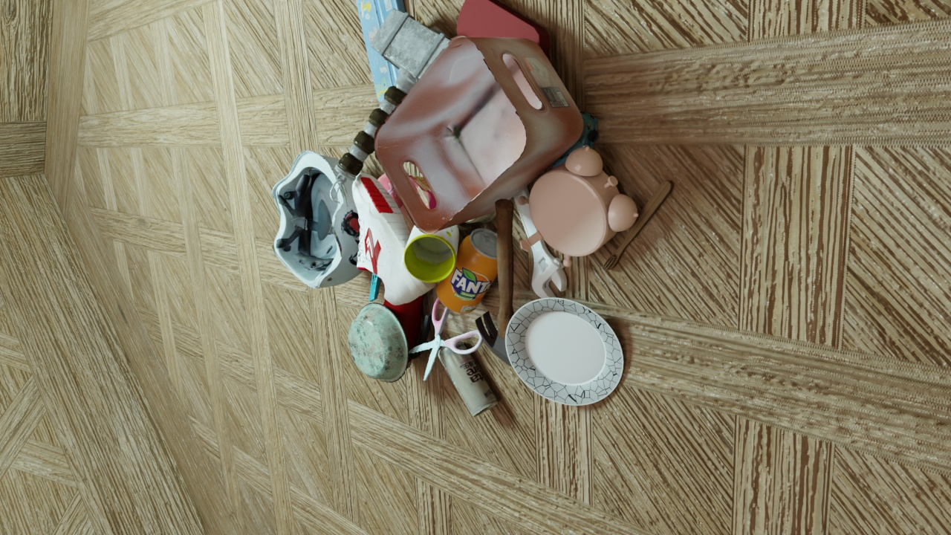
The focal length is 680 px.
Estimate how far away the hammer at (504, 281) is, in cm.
107.5
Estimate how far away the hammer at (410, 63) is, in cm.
112.2
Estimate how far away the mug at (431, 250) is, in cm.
110.1
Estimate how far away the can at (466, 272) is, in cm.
115.4
